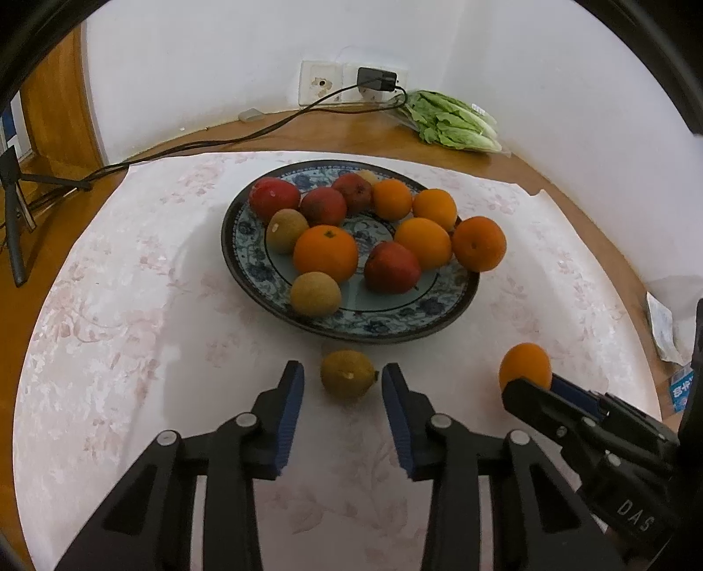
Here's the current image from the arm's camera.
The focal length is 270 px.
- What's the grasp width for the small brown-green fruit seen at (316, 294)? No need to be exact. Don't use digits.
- Twenty-three millimetres.
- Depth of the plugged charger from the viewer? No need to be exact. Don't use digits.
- Three hundred sixty millimetres.
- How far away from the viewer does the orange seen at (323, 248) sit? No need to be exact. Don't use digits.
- One hundred thirty-four millimetres.
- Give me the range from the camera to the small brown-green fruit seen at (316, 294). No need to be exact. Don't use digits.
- One hundred twenty-two millimetres.
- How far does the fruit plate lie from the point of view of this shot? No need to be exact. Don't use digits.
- One hundred forty-five millimetres.
